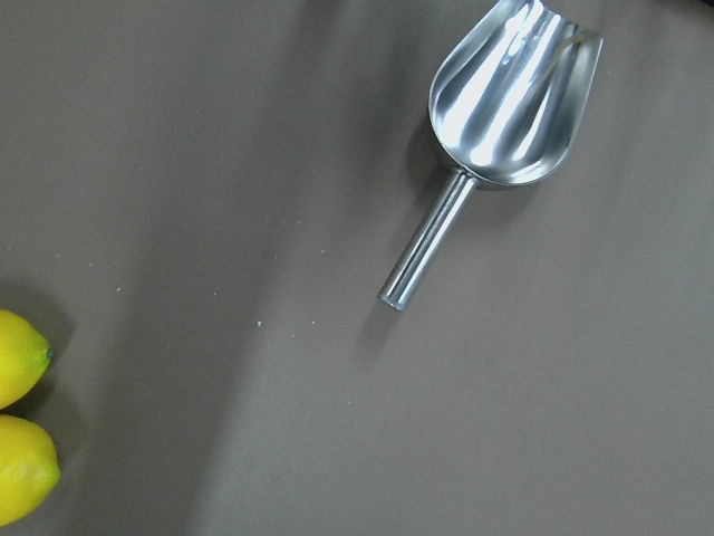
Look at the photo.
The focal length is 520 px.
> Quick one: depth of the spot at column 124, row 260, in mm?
~352 mm
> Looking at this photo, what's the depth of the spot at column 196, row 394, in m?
~0.357 m
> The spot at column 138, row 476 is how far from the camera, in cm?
~35.6 cm
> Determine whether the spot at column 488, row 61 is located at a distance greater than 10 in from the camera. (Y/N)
Y
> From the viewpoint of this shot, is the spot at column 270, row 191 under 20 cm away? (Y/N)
N
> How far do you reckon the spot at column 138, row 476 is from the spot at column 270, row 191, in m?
~0.217 m
